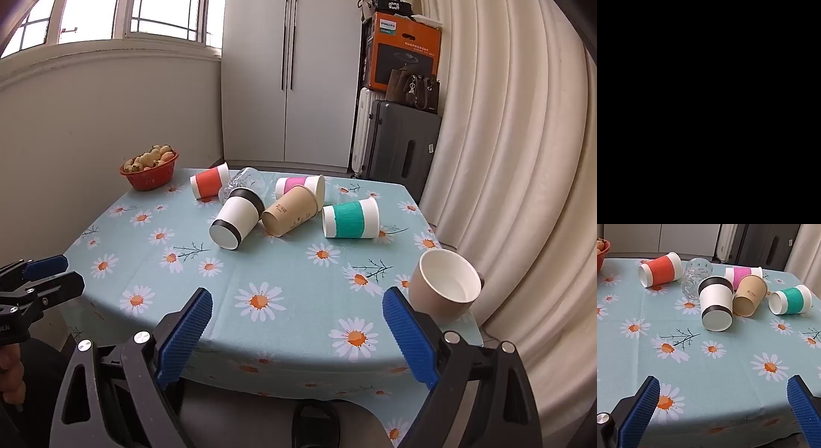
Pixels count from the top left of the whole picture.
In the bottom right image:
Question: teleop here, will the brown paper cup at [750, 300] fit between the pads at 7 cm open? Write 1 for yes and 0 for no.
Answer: 1

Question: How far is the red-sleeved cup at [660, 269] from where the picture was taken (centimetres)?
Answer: 41.9 cm

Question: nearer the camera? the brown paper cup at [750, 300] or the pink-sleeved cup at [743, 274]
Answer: the brown paper cup

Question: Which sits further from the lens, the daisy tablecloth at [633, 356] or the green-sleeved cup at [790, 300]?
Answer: the green-sleeved cup

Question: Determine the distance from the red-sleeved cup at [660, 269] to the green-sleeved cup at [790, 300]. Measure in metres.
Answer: 0.303 m

